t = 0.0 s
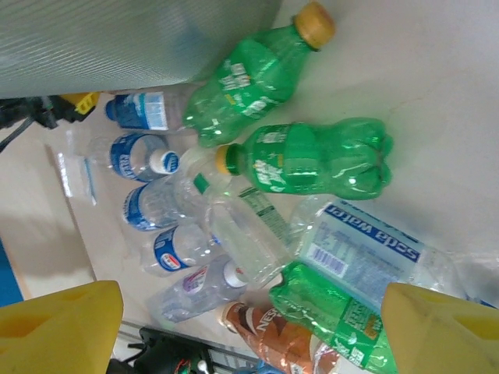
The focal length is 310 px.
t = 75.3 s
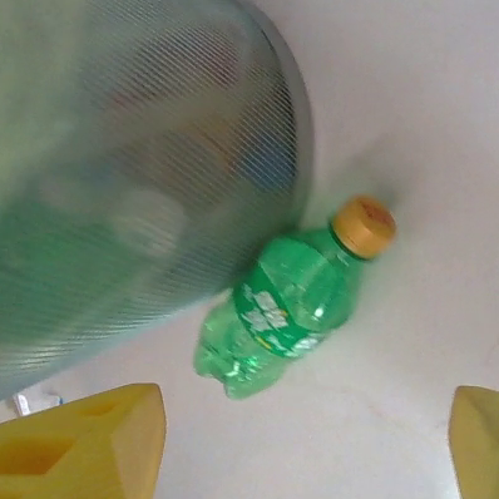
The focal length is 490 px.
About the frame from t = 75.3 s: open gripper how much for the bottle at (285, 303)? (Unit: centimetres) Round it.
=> I'd estimate 6cm.
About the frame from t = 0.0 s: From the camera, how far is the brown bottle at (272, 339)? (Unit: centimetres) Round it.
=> Close to 31cm.
